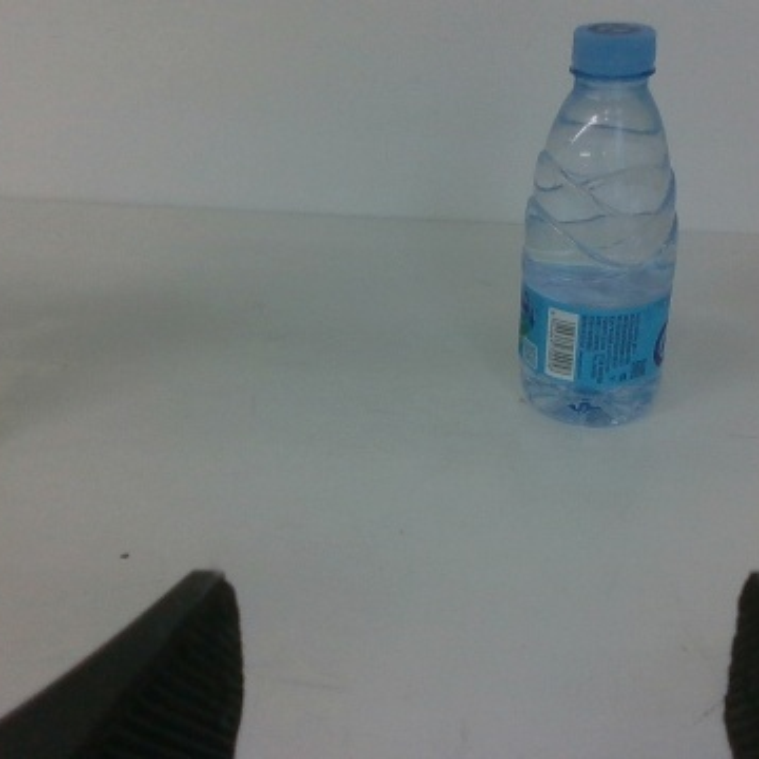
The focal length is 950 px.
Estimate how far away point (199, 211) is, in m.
0.66
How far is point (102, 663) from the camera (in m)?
0.09
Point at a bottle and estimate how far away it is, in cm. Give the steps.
Pixel: (601, 228)
Opposite edges: (525, 220), (676, 227)
Size in pixels = sqrt((676 - 525)^2 + (227 - 220)^2) = 151 px
True size ≈ 6.1 cm
Depth = focal length * true size / size in pixels = 950 * 6.1 / 151 = 38.4 cm
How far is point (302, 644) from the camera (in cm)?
31.4
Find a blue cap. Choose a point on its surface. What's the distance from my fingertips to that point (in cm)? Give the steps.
Where the fingertips would meet: at (493, 632), depth ≈ 11.9 cm
Blue cap: at (612, 45), depth ≈ 34.7 cm
Forward = object depth - fingertip depth = 34.7 - 11.9 = 22.8 cm
Right of the fingertips ≈ 5.6 cm
Down from the fingertips ≈ -15.2 cm
Straight-line distance = sqrt(forward^2 + right^2 + down^2) = sqrt(22.8^2 + 5.6^2 + (-15.2)^2) = 28.0 cm
